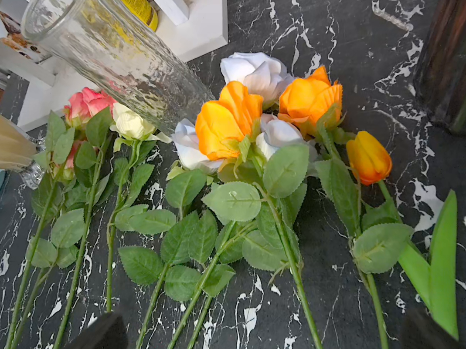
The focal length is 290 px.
How much lateral travel brings the tool tip in line with the orange tulip? Roughly is fine.
Right by 88 millimeters
In the direction the fingers point, how far is the orange tulip ahead of the jaws? Roughly is fine.
Approximately 165 millimeters
